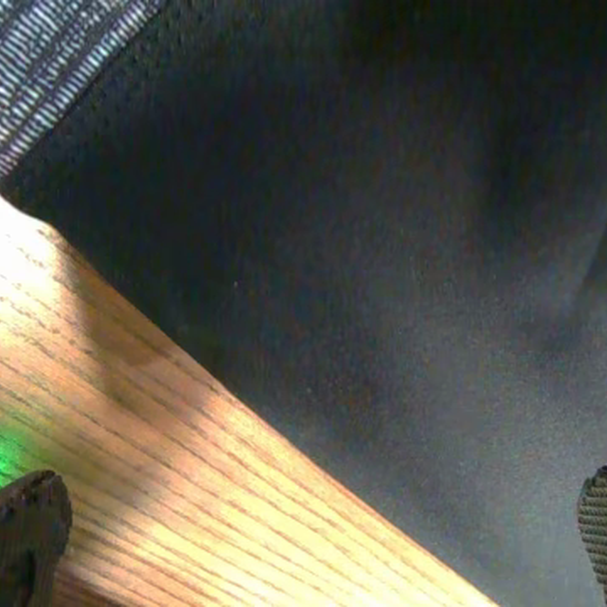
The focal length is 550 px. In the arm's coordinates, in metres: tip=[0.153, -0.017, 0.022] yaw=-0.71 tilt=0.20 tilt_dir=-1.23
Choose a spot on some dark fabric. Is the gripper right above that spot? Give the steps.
Dark fabric: at (478, 218)
Where the gripper would land: (294, 368)
Error right in the picture ≈ 0.038 m
Error up in the picture ≈ 0.035 m
Picture right, in the arm's axes = (cos(yaw), sin(yaw)) = (cos(-0.71), sin(-0.71)) = (0.758, -0.652)
Picture up, in the arm's axes = (-sin(yaw), cos(yaw)) = (0.652, 0.758)
Move = error right · picture right + error up · picture up = 0.038 · (0.758, -0.652) + 0.035 · (0.652, 0.758) = (0.052, 0.002) m
Target = tip + move = (0.153, -0.017) + (0.052, 0.002) = (0.205, -0.015) m
Length of the move = √(0.052² + 0.002²) = 0.052 m
Lined up (within 0.02 m)? 0.052 ≥ 0.02, so no
